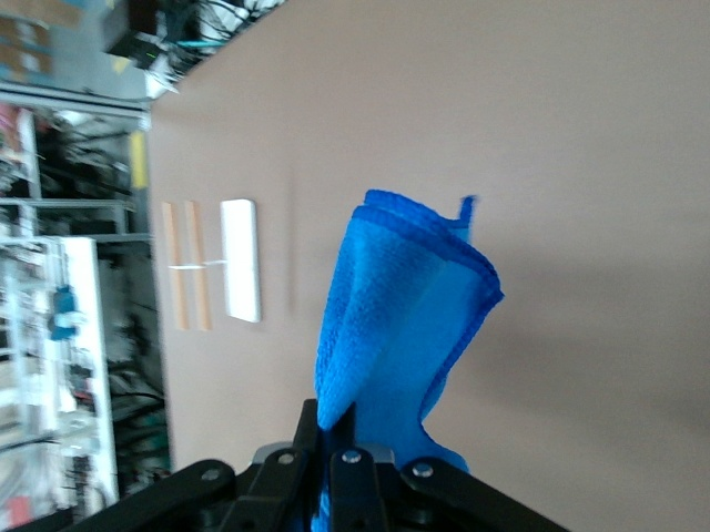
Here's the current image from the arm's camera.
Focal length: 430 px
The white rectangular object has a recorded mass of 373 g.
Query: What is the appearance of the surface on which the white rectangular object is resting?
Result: Plain, smooth and beige
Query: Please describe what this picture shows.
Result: A black gripper holds a folded blue cloth above a plain beige surface, with two wooden strips and a white rectangular object nearby and cluttered equipment in the background.
Query: depth check: the towel seen at x=399, y=310 vs the spot at pixel x=660, y=415, which is farther
Answer in a sentence.
Result: Comparing the towel seen at x=399, y=310 with the spot at pixel x=660, y=415, the object at greater depth is the spot at pixel x=660, y=415.
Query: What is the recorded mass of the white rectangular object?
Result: 373 g
Query: Guess how far the spot at pixel x=213, y=473 is from the lens. A rough figure will do. Answer in a sentence.
Result: The camera is separated from the spot at pixel x=213, y=473 by 109mm.
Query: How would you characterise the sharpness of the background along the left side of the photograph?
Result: Somewhat blurry
